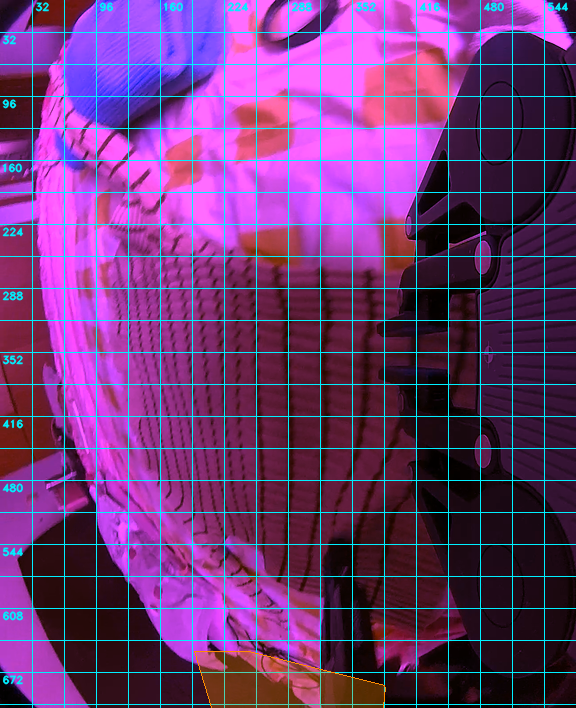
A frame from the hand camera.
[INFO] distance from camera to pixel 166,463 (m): 0.45
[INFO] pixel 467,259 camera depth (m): 0.06
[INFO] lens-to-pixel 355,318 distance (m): 0.20
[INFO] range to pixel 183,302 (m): 0.30
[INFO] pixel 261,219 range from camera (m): 0.23
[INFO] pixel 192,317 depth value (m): 0.30
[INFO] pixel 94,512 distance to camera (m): 1.27
